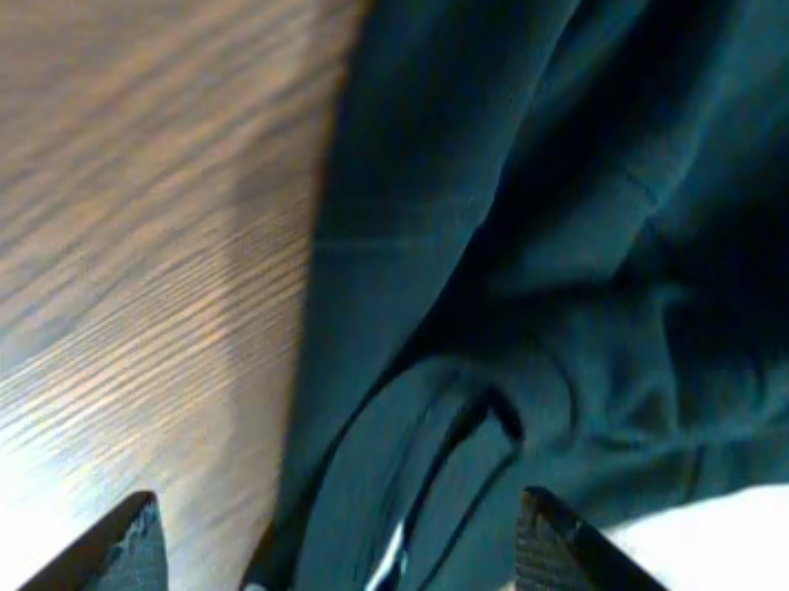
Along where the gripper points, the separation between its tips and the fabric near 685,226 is 9.4 cm.
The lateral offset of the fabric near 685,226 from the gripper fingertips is 8.4 cm right.
